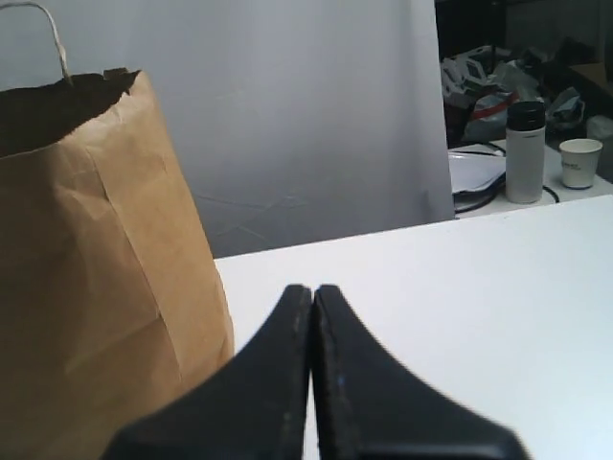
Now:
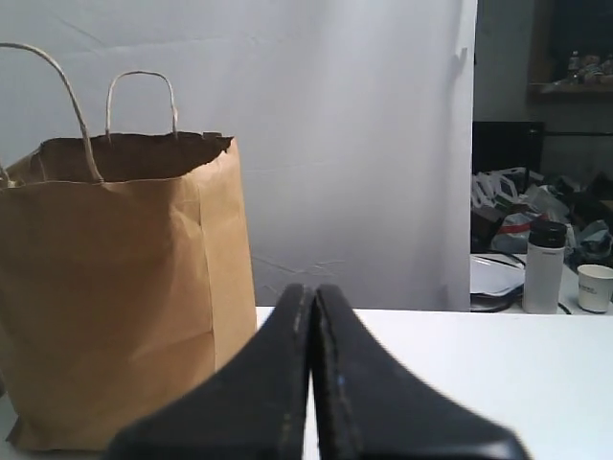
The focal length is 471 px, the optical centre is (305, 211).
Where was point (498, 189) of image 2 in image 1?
[466, 73]
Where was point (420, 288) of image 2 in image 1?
[401, 199]
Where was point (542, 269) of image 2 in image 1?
[523, 154]
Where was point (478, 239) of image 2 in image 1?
[452, 130]
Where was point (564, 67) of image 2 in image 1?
out of view
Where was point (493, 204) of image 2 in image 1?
[463, 90]
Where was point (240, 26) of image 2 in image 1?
out of view
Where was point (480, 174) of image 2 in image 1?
[445, 60]
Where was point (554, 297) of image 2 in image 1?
[538, 181]
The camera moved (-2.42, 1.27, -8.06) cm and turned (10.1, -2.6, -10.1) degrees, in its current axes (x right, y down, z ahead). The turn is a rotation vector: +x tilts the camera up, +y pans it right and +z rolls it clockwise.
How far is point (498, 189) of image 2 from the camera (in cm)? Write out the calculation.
In image 1: (466, 73)
Lens distortion: small
Corrected for the turn = (466, 73) rotated by (-10.1, 2.6, 10.1) degrees = (499, 189)
Disparity in x = 499 − 498 = 1 px, too small to triangulate
Depth ≈ 361.6 cm
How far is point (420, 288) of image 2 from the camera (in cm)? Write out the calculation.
In image 1: (401, 199)
Lens distortion: small
Corrected for the turn = (401, 199) rotated by (-10.1, 2.6, 10.1) degrees = (418, 302)
Disparity in y = 302 − 288 = 14 px
Pixels from centre = 302 − 211 = 91 px
Depth = (focal length × move down − pixels from centre × move ahead) / disparity = (471 × 1.27 − 91 × (-8.06)) / 14 = (598.17 − (-733.46)) / 14 = 1331.63 / 14 = 95.1 cm
